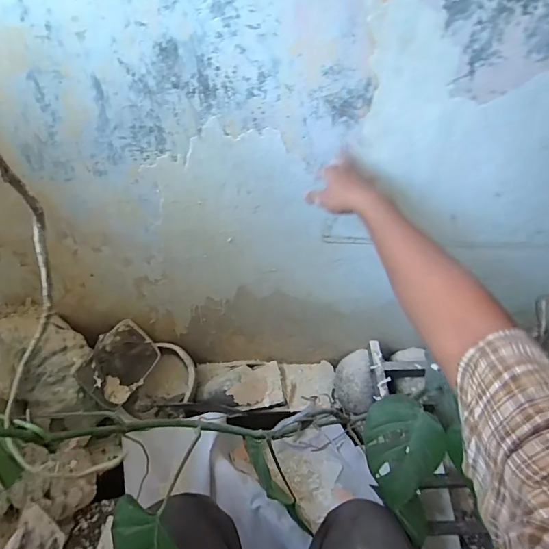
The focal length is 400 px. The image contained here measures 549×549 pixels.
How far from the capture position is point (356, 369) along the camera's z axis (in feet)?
3.405

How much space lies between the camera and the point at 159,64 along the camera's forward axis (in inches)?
23.48

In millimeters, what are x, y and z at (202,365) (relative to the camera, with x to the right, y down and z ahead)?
(-203, 257, 1130)

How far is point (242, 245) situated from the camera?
0.853m

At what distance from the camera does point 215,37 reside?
1.881ft

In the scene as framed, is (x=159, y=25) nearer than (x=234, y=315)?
Yes

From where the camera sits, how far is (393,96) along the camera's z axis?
64.4 cm

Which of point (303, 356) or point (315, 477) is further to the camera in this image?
point (303, 356)

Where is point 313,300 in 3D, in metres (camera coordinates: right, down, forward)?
(0.095, 0.063, 0.983)

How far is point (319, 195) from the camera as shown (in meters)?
0.604

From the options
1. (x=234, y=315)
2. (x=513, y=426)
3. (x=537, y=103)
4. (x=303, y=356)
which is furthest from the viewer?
(x=303, y=356)

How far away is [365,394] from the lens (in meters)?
1.004

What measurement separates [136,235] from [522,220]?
2.667ft

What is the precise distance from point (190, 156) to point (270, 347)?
607mm

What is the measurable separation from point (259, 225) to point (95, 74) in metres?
0.381

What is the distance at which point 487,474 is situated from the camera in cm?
29.6

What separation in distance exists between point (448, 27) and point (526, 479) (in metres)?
0.590

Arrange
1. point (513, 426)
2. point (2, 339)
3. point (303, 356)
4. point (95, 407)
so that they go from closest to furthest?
1. point (513, 426)
2. point (2, 339)
3. point (95, 407)
4. point (303, 356)

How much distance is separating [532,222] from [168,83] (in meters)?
0.778

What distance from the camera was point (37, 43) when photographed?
1.870 feet

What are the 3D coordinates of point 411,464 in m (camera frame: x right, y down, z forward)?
(0.236, 0.327, 0.692)

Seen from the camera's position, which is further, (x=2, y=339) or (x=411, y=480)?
(x=2, y=339)

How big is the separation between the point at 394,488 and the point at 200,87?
2.473 ft
